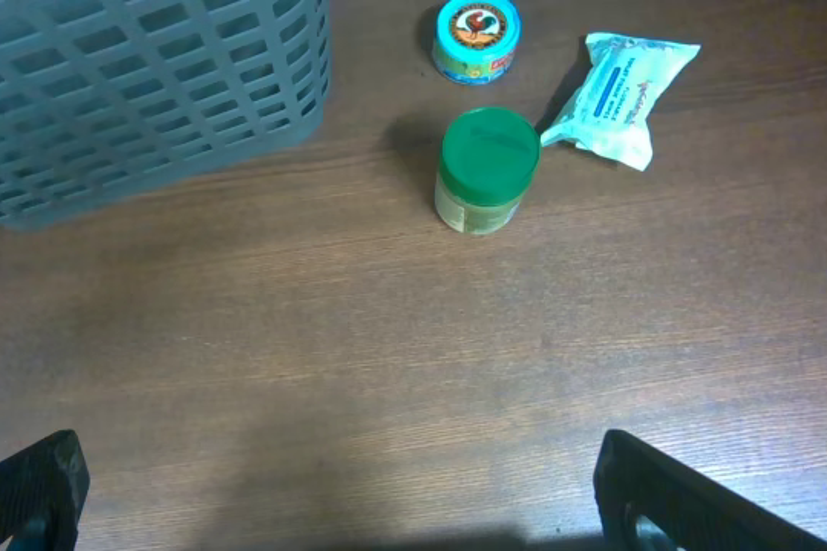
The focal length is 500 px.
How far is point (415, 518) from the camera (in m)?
0.354
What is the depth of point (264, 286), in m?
0.417
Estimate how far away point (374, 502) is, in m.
0.360
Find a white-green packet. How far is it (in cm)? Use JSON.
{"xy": [639, 63], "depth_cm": 40.0}
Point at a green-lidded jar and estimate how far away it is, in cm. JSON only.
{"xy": [492, 147], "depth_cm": 33.9}
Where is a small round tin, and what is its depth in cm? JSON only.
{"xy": [478, 25], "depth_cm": 42.9}
